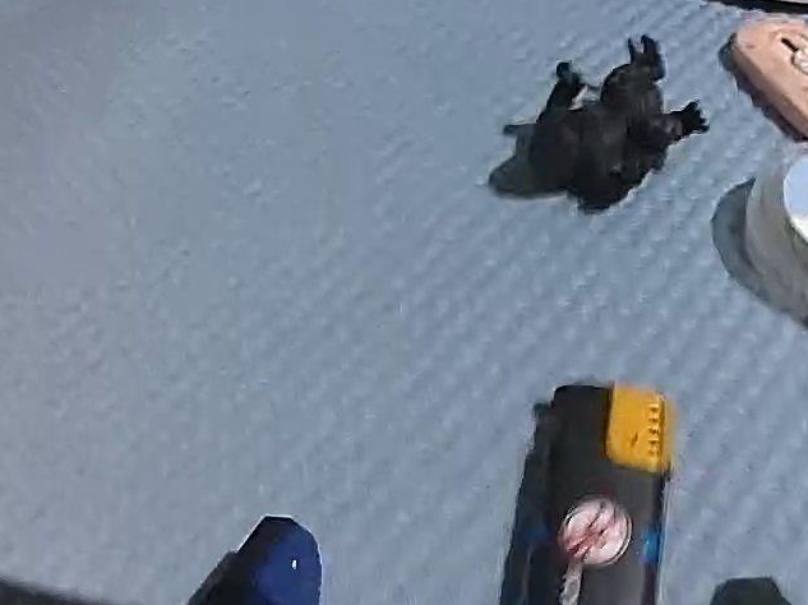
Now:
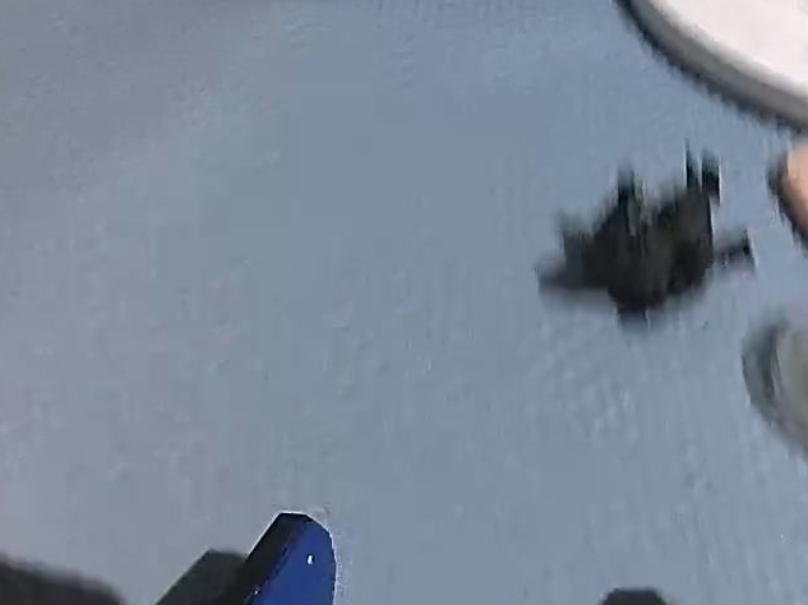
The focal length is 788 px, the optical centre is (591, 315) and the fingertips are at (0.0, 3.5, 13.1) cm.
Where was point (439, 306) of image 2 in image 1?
[398, 227]
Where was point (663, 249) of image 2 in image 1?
[616, 125]
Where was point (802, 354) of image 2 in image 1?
[773, 218]
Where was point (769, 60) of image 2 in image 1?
out of view
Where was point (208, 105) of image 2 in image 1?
[156, 78]
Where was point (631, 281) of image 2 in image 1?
[587, 174]
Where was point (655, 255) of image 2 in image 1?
[609, 133]
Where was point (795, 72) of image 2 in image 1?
out of view
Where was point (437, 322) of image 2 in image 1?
[397, 243]
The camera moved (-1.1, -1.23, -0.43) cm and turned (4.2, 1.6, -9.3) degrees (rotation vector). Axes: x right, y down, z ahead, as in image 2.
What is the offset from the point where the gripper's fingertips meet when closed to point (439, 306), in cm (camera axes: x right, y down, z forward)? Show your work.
In image 1: (398, 227)
Lens distortion: small
Without the rotation = (398, 227) rotated by (-4.2, -1.6, 9.3) degrees = (388, 253)
Disparity in y = 253 - 306 = -53 px
Pixels from centre = 253 - 315 = -62 px
Depth = (focal length * move down - pixels from centre * move ahead) / disparity = (788 * (-1.23) - (-62) * (-0.43)) / (-53) = (-969.24 - 26.66) / (-53) = -995.9 / (-53) = 18.8 cm
Right of the camera = (x - centre x) * depth / focal length = (439 - 591) * 18.8 / 788 = -3.6 cm
Down from the camera = (y - centre y) * depth / focal length = (306 - 315) * 18.8 / 788 = -0.2 cm
From the fingertips = (right, down, depth) - fingertips = (-3.6, -0.2, 18.8) - (0.0, 3.5, 13.1) = (-3.6, -3.7, 5.7) cm
Would closing now pinch that exact spot? no
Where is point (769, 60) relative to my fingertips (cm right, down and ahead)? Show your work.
In image 1: out of view, so can't triangulate
Depth by eye: about 25.4 cm
Right of the camera: about 6.0 cm
Down from the camera: about -8.7 cm
From the fingertips = (right, down, depth) - fingertips = (6.0, -8.7, 25.4) - (0.0, 3.5, 13.1) = (6.0, -12.2, 12.3) cm
Would closing now pinch that exact spot? no
